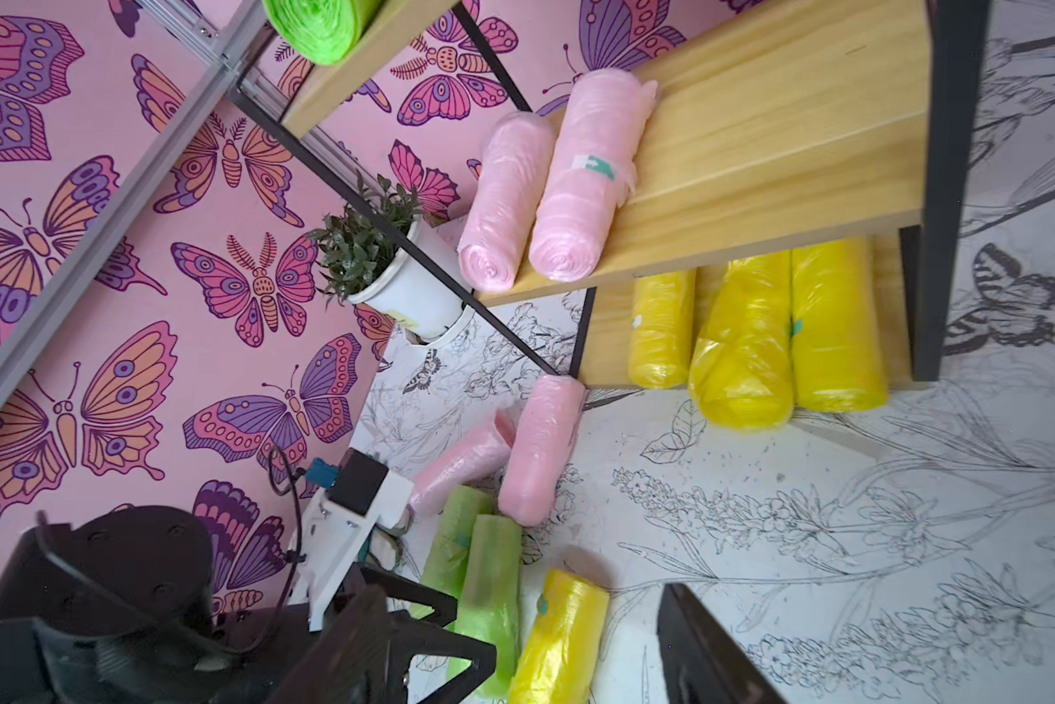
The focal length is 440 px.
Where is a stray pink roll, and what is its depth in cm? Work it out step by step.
Position in the image: (521, 141)
Edges: (481, 290), (528, 113)
Span in pixels = √((528 - 481)² + (290 - 113)²) = 183 px
Real span ≈ 14.0 cm
Distance = focal length · real span / span in pixels = 440 · 14.0 / 183 = 33.7 cm
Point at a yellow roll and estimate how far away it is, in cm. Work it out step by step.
Position in the image: (551, 682)
Edges: (518, 663), (590, 683)
Span in pixels = √((590 - 518)² + (683 - 663)²) = 75 px
Real span ≈ 5.6 cm
Distance = focal length · real span / span in pixels = 440 · 5.6 / 75 = 32.9 cm
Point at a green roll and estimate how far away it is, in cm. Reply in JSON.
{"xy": [321, 11], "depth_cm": 19.6}
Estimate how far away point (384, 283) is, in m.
0.58
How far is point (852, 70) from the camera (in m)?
0.24
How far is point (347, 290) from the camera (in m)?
0.60
